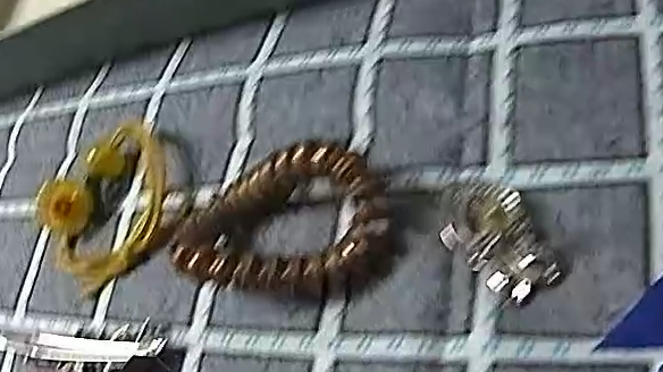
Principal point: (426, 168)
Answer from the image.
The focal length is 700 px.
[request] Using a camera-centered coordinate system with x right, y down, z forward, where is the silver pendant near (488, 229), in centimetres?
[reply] [1.8, 1.0, 16.1]
